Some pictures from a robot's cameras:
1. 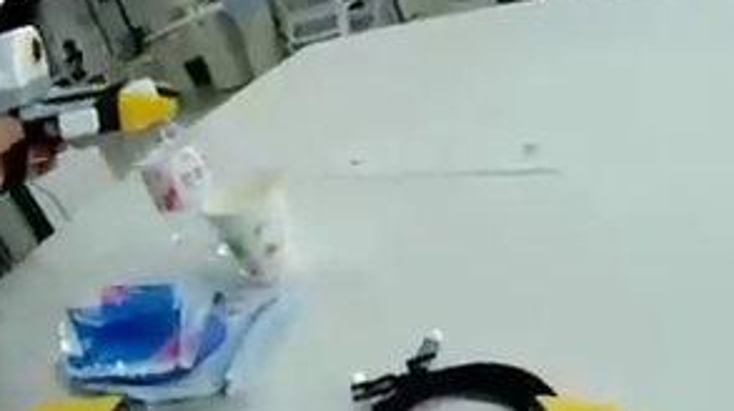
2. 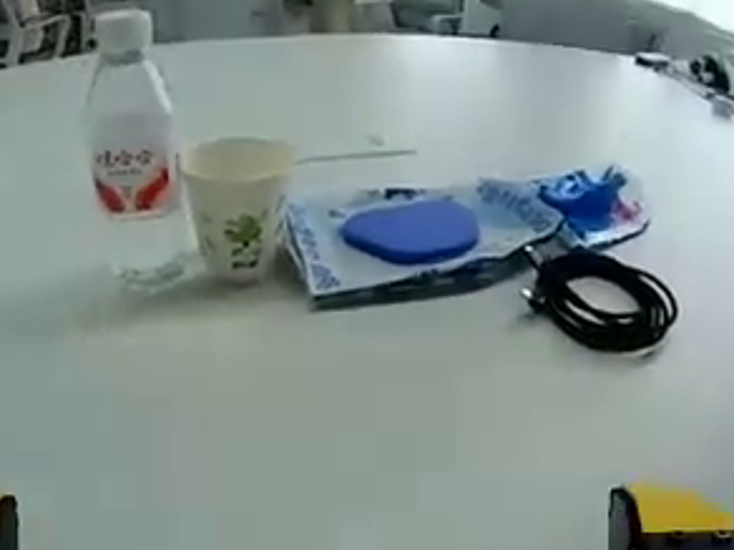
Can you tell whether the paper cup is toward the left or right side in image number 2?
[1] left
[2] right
[1]
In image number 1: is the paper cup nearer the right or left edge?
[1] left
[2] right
[1]
